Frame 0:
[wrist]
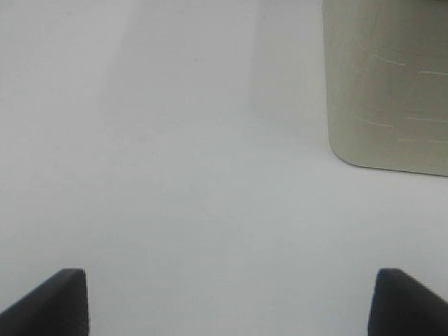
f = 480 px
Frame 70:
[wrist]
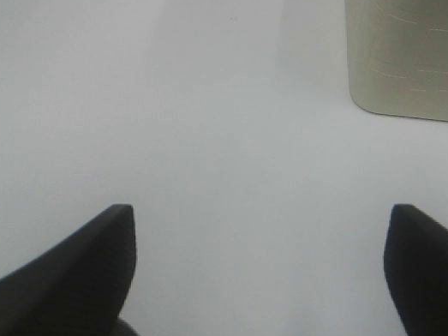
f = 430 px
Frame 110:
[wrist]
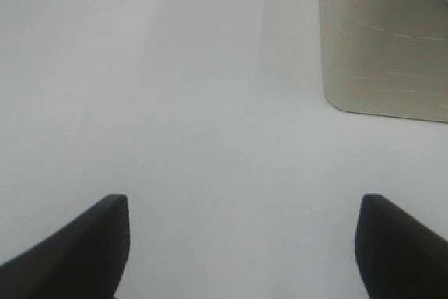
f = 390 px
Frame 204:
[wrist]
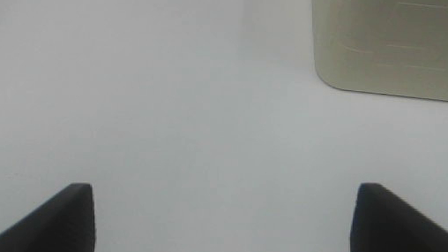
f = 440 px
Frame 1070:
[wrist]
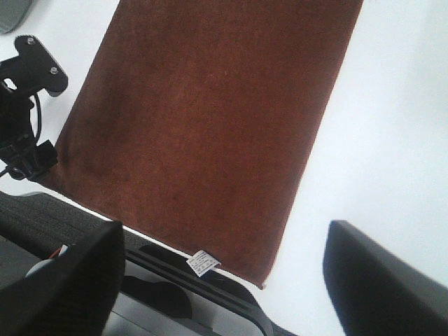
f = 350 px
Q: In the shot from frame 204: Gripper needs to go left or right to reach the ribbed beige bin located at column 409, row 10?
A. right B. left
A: A. right
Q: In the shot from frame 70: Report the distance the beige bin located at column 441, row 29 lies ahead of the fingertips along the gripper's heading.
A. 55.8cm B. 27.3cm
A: B. 27.3cm
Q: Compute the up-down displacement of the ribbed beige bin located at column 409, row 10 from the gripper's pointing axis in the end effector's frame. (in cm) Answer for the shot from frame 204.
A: up: 0.9cm
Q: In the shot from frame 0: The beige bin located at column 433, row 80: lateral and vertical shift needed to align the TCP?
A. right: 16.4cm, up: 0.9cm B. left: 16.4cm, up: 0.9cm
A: A. right: 16.4cm, up: 0.9cm
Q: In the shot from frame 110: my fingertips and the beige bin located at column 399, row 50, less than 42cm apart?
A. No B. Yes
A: B. Yes
